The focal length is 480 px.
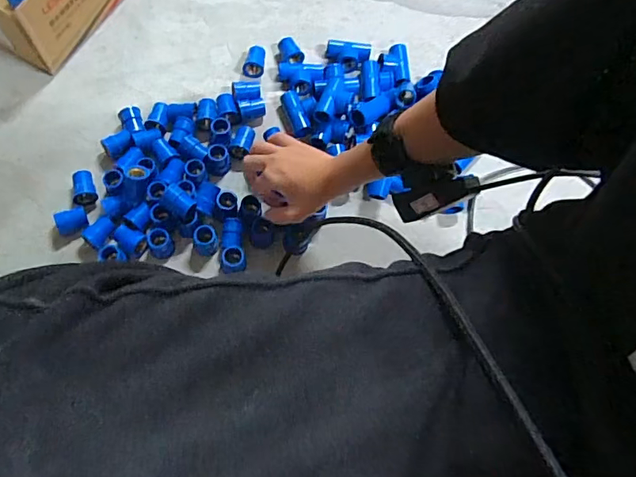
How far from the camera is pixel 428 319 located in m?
0.226

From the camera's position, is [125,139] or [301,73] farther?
[301,73]

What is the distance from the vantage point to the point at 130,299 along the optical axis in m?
0.167

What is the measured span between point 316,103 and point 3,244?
45.4 centimetres

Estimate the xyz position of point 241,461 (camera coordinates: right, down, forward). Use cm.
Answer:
(-2.5, 7.0, 15.5)

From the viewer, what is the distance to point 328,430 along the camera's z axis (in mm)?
173

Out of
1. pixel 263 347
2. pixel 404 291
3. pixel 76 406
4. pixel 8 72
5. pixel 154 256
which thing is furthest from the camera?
pixel 8 72

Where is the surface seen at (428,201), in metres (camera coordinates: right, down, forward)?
(0.095, -0.034, 0.451)

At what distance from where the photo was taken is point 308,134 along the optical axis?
665 millimetres

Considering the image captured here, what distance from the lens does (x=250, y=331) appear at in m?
0.176

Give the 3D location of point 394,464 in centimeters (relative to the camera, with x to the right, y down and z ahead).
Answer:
(2.6, 8.2, 18.9)

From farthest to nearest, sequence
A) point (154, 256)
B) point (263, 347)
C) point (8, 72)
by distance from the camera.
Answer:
point (8, 72) > point (154, 256) > point (263, 347)

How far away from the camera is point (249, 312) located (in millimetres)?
184

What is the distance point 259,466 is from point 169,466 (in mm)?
30

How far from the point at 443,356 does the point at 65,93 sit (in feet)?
2.150

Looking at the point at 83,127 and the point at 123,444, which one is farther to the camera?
the point at 83,127

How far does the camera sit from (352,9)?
772 mm

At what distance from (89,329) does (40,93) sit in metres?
0.637

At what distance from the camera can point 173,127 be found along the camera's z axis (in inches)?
24.81

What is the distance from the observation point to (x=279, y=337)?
0.180 meters

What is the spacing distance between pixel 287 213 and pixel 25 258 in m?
0.332

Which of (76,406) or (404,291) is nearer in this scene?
(76,406)
